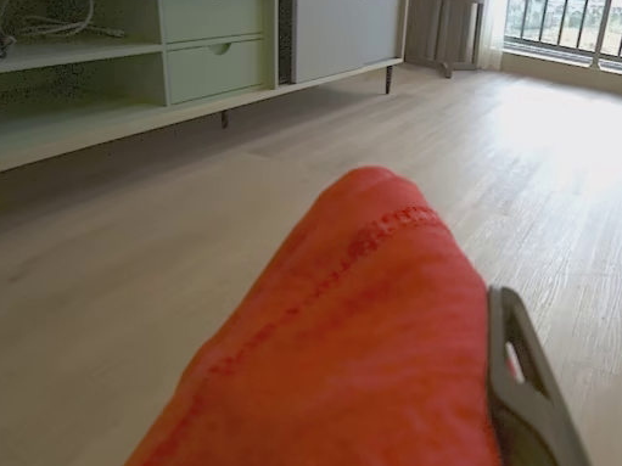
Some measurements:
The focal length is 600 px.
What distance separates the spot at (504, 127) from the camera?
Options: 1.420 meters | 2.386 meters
2.386 meters

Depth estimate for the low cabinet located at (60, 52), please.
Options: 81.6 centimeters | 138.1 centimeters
138.1 centimeters

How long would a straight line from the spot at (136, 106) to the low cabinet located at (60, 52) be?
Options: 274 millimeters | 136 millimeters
274 millimeters

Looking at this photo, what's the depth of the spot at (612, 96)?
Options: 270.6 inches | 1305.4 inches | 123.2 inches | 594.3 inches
123.2 inches

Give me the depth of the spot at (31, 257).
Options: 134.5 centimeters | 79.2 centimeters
134.5 centimeters

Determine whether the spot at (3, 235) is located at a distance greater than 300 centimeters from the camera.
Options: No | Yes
No

